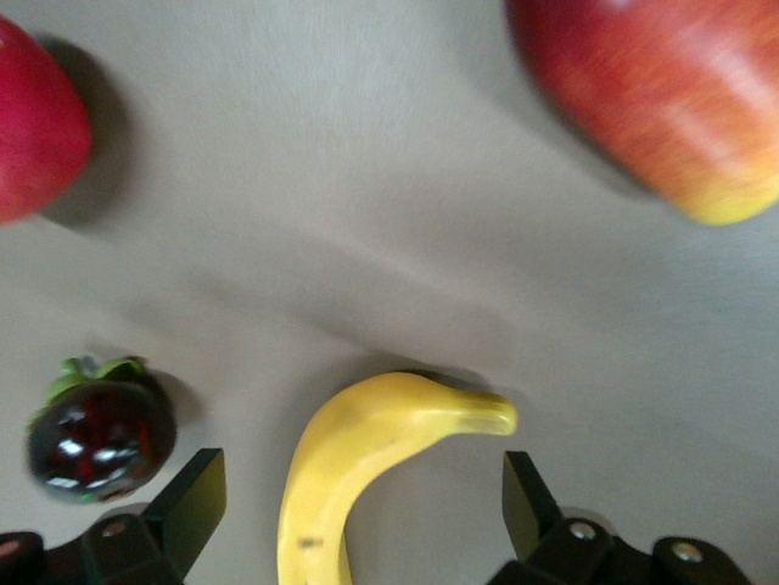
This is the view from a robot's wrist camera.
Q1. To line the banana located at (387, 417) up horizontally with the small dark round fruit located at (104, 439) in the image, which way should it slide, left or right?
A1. left

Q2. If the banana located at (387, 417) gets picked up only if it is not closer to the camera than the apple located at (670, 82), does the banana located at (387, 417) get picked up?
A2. yes

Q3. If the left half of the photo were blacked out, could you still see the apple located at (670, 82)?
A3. yes

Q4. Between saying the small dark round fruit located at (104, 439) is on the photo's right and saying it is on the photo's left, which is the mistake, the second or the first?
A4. the first

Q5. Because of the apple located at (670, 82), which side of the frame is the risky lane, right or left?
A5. right

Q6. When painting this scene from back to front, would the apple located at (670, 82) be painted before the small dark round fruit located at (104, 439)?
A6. no

